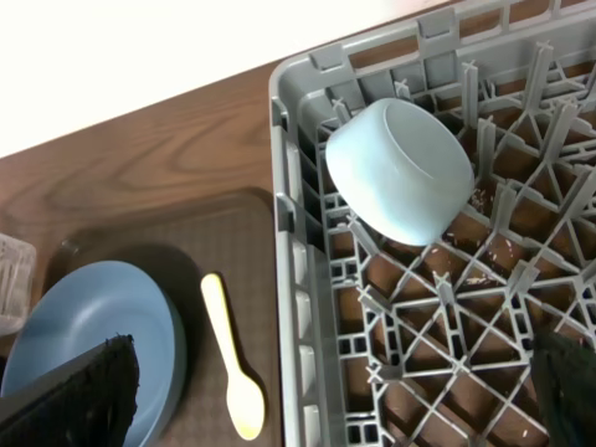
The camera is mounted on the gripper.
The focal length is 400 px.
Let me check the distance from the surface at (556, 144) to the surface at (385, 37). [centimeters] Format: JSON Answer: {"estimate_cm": 16.6}
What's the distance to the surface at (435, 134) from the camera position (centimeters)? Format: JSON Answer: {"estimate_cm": 29.3}
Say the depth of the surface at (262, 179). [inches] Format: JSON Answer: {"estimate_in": 17.7}
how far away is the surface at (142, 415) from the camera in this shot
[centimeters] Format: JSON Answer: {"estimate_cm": 39.6}
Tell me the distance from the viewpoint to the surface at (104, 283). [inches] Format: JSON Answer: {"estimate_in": 17.4}
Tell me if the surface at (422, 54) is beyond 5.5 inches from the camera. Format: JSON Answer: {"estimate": true}
